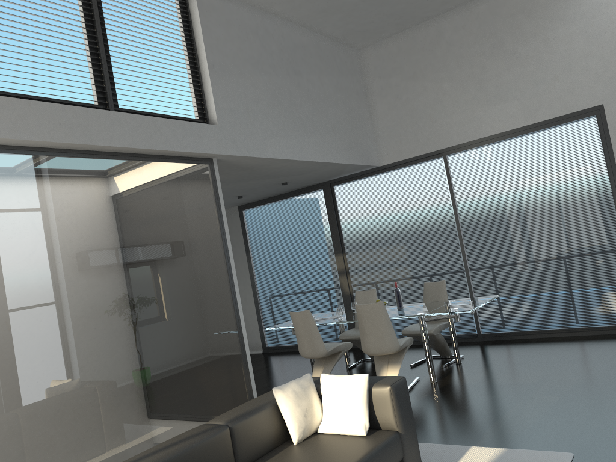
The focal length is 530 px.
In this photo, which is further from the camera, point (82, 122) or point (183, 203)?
point (183, 203)

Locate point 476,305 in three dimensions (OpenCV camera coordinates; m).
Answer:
(1.75, 0.78, 5.54)

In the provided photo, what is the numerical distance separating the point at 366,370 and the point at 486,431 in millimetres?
2822

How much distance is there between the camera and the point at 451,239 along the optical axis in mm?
7475

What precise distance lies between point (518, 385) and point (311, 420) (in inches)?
99.8

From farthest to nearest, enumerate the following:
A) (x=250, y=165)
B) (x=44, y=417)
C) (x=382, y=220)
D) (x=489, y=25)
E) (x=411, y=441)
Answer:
(x=382, y=220) > (x=489, y=25) > (x=250, y=165) > (x=44, y=417) > (x=411, y=441)

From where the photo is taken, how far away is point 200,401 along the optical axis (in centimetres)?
476

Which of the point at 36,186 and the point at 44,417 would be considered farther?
the point at 36,186

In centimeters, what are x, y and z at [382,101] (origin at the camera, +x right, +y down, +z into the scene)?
(111, -192, 793)

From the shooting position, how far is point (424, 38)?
750 centimetres

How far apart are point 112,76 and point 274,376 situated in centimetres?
454

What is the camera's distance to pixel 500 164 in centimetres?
700

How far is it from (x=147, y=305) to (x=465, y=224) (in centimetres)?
456

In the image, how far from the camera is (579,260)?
652 cm

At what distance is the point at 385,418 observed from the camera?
3365 mm

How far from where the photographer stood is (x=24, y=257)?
3.75 meters

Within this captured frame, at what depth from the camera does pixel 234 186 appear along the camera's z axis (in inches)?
294

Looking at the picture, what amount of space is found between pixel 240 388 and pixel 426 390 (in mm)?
1872

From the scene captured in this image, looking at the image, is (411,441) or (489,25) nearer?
(411,441)

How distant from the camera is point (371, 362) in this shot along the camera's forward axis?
720 centimetres

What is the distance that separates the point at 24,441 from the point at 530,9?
6.98 meters

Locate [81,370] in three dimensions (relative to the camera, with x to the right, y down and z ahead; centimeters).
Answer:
(-167, 103, 394)

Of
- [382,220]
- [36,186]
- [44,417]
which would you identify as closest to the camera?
[44,417]
